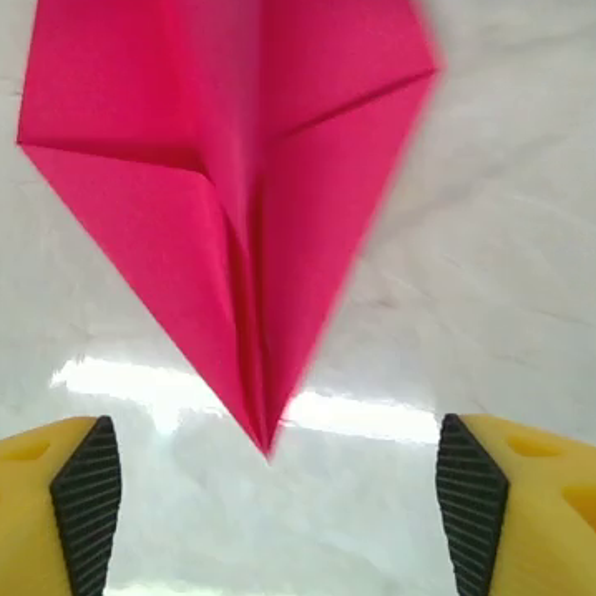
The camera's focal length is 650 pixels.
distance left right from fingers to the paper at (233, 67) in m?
0.012 m left

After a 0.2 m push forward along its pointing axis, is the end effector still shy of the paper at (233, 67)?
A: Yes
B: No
B

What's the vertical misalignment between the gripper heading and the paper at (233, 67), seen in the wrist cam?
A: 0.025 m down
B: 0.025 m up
B

